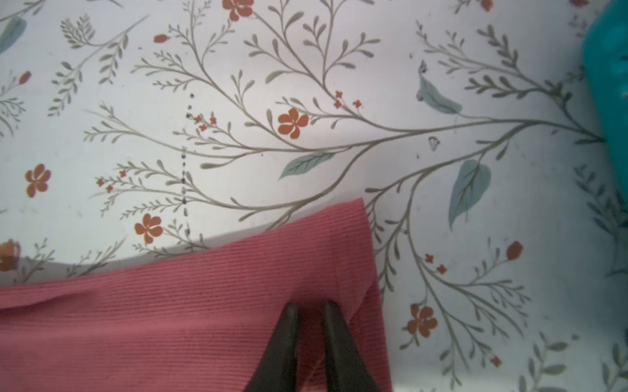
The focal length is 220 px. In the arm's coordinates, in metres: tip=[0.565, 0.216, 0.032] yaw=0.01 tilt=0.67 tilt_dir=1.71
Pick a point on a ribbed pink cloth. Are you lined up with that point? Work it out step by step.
Ribbed pink cloth: at (168, 325)
Spot straight below the gripper: (310, 314)
Gap right in the image: about -0.069 m
Gap up in the image: about -0.008 m
Image right, in the arm's axes = (cos(yaw), sin(yaw)) = (cos(0.01), sin(0.01)) = (1.000, 0.010)
Image up, in the arm's axes = (-sin(yaw), cos(yaw)) = (-0.010, 1.000)
Move = gap right * image right + gap up * image up = -0.069 * (1.000, 0.010) + (-0.008) * (-0.010, 1.000) = (-0.069, -0.009) m
Target = tip + move = (0.565, 0.216) + (-0.069, -0.009) = (0.496, 0.207) m
Distance to move = sqrt((-0.069)^2 + (-0.009)^2) = 0.070 m
Lined up (within 0.02 m)? 0.070 >= 0.02, so no
